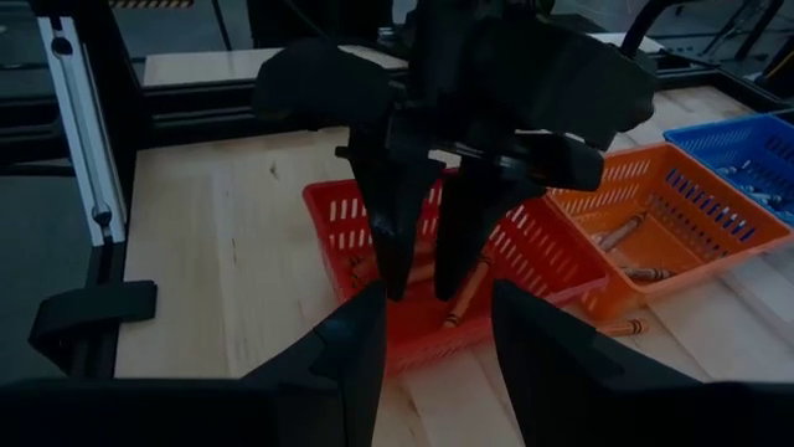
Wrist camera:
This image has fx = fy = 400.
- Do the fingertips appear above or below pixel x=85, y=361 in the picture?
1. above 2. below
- 1
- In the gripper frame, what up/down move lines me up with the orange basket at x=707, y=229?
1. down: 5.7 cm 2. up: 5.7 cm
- 1
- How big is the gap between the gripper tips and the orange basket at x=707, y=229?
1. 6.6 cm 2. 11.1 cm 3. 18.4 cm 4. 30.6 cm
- 4
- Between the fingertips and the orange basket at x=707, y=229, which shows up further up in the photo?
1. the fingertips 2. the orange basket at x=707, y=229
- 2
